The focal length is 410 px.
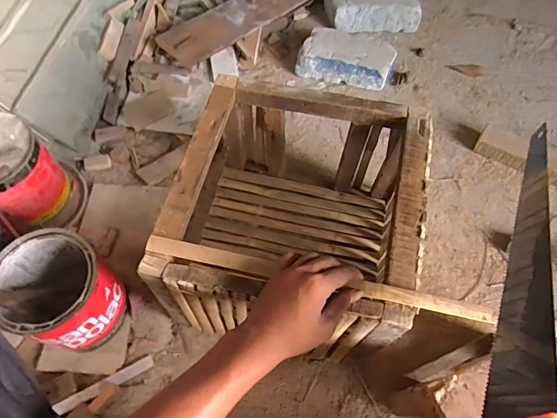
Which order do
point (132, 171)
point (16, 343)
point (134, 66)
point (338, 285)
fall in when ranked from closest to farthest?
point (338, 285)
point (16, 343)
point (132, 171)
point (134, 66)

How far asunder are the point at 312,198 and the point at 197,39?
0.477 m

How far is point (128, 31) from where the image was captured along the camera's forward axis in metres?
0.972

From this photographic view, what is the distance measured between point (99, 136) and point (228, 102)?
1.384 feet

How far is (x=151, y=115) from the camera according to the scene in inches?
36.48

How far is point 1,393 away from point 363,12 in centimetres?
102.6

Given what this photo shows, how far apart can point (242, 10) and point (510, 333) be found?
35.52 inches

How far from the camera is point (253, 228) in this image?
777 mm

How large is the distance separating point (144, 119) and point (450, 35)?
2.574 ft

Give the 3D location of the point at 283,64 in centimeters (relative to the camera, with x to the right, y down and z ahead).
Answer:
(1.1, -34.9, 100.5)

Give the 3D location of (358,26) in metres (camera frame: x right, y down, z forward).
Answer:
(0.201, -0.460, 1.042)

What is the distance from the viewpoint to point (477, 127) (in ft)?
2.978

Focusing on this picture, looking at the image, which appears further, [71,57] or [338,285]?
[71,57]

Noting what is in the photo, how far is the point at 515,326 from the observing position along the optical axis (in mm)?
457

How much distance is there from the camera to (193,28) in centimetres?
95.7

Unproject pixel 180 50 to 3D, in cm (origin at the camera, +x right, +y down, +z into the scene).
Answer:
(-22.4, -36.1, 94.3)

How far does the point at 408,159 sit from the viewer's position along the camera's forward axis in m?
0.550

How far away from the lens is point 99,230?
2.581 ft

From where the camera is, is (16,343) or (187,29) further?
(187,29)

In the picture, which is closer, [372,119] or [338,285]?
[338,285]

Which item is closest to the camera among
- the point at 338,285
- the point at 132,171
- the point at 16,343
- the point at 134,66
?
the point at 338,285

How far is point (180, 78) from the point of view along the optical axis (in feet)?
3.156

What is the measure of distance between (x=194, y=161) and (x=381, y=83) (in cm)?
57.4
